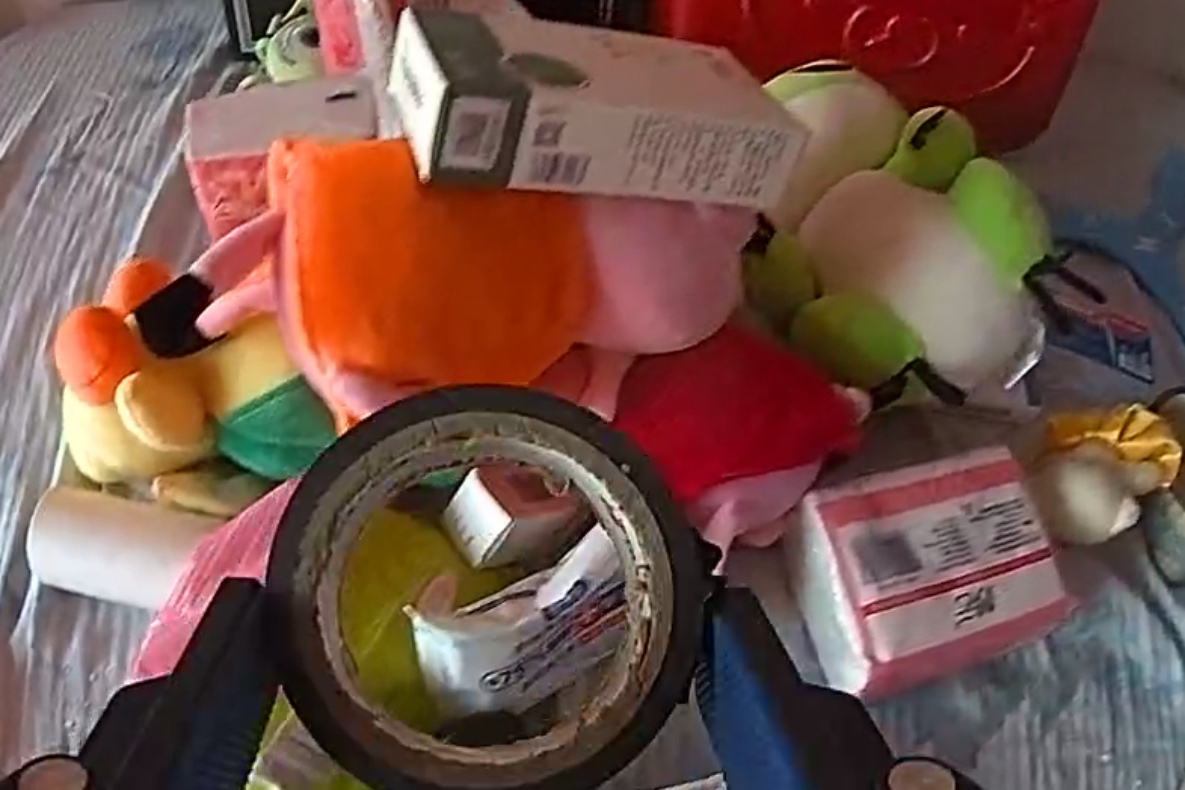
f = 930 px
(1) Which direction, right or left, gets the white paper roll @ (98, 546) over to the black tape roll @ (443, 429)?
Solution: right
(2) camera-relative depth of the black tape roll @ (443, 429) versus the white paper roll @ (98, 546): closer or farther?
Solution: closer
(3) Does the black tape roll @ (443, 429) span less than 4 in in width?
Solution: yes
